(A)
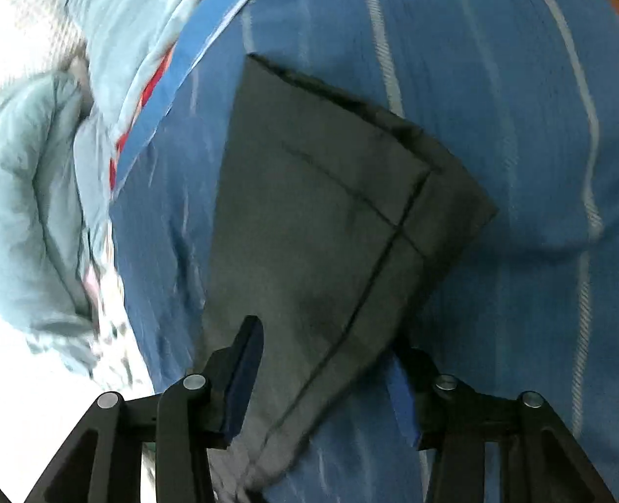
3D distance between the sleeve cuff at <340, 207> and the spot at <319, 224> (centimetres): 1.3
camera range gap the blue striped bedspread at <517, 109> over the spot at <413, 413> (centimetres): 2.6
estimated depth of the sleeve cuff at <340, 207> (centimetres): 11.5
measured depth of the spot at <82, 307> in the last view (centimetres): 60.4
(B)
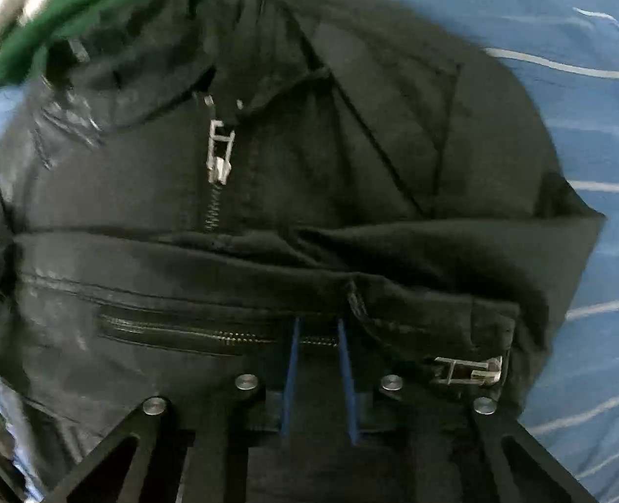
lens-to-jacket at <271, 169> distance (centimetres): 12.7
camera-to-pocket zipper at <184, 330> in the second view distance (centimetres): 11.8
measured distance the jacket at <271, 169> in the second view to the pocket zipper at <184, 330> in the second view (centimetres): 7.9
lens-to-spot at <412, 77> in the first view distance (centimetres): 11.1
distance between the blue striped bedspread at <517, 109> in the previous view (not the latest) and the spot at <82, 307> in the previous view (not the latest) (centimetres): 86.3
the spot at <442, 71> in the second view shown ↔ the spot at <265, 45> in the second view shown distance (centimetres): 9.0
